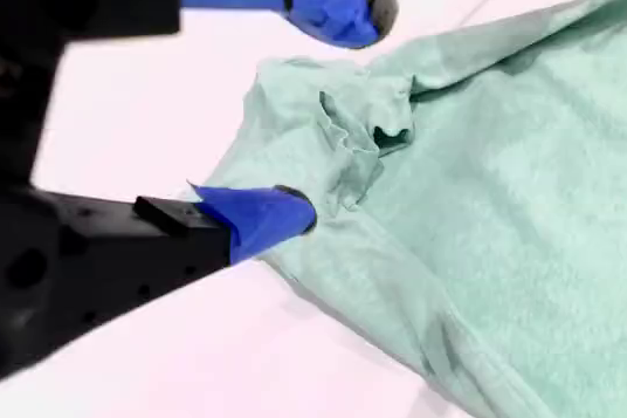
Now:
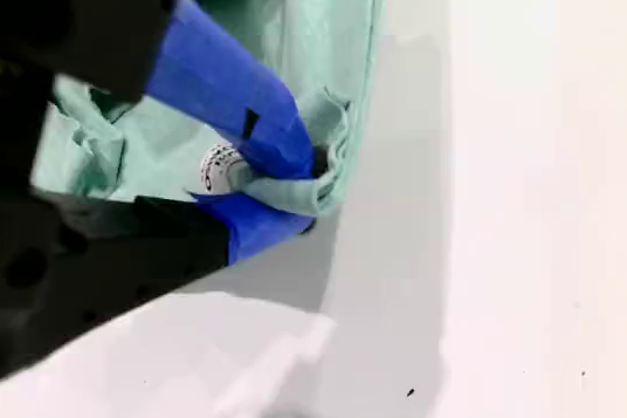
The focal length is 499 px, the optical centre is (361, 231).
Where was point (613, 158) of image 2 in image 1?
out of view
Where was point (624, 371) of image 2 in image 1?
out of view
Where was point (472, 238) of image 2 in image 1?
out of view
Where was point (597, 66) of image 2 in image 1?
out of view
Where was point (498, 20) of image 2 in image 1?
out of view
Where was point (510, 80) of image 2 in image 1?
out of view
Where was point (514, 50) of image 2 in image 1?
out of view
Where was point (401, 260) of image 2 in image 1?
out of view
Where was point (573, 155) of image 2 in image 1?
out of view
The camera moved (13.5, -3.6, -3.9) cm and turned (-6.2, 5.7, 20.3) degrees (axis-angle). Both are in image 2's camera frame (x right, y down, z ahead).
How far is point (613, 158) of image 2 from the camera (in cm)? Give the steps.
In image 1: out of view, so can't triangulate
Estimated depth ≈ 12.6 cm
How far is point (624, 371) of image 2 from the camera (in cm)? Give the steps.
In image 1: out of view, so can't triangulate
Estimated depth ≈ 12.0 cm
